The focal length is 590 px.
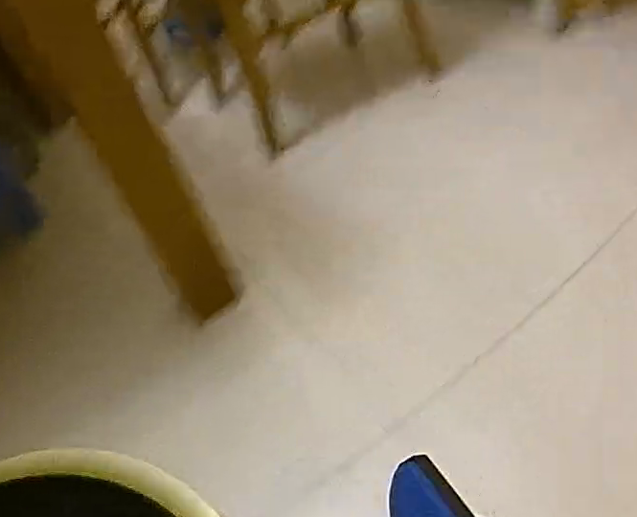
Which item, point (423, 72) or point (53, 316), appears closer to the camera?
point (53, 316)

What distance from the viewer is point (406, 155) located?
1111 millimetres

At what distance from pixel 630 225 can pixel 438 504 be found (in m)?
0.892

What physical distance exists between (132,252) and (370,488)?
700 mm

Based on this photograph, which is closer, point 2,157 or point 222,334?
point 222,334

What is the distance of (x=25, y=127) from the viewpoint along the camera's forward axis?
1.721m

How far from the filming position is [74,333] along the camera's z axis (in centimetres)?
98.9

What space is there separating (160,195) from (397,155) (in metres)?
0.516

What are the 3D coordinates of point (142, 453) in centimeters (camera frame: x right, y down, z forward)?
(-23.7, 27.2, 76.1)

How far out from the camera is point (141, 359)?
90.0 centimetres

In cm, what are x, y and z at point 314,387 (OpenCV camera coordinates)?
(-0.2, 17.1, 78.2)

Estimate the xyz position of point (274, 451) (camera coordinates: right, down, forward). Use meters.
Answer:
(-0.049, 0.243, 0.720)

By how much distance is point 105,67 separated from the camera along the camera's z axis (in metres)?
0.647

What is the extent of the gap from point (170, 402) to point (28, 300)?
0.498 m

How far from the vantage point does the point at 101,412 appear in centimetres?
83.7

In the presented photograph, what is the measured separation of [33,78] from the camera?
1.660 meters

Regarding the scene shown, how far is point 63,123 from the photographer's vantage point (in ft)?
5.835

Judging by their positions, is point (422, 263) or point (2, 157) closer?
point (422, 263)

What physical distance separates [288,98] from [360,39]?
0.322 metres

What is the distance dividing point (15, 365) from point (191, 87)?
99.3 cm

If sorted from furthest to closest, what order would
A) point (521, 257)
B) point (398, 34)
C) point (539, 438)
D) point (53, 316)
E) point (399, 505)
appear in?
1. point (398, 34)
2. point (53, 316)
3. point (521, 257)
4. point (539, 438)
5. point (399, 505)

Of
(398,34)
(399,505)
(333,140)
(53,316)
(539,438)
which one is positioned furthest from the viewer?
(398,34)

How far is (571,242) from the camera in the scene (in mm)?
850
